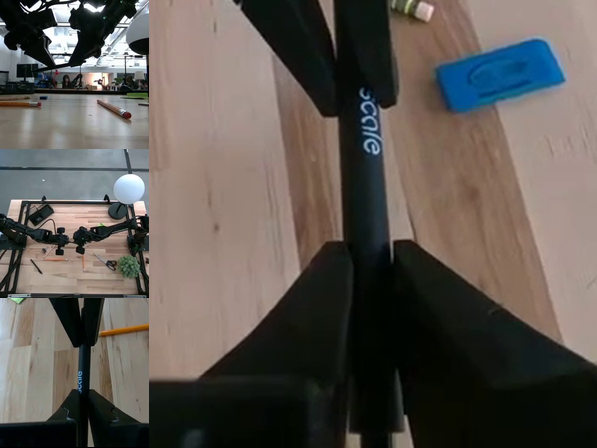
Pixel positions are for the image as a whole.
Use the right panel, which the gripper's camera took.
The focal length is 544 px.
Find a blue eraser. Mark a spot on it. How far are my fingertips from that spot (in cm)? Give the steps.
Where the fingertips would meet: pixel (374, 260), depth ≈ 10.9 cm
Blue eraser: pixel (496, 72), depth ≈ 21.5 cm
Ahead = object depth − fingertip depth = 21.5 − 10.9 = 10.6 cm
Right of the fingertips ≈ 5.9 cm
Down from the fingertips ≈ -5.7 cm
Straight-line distance = √(ahead² + right² + down²) = √(10.6² + 5.9² + (-5.7)²) = 13.4 cm
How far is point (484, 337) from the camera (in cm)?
6.6
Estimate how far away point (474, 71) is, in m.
0.215
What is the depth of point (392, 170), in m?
0.213
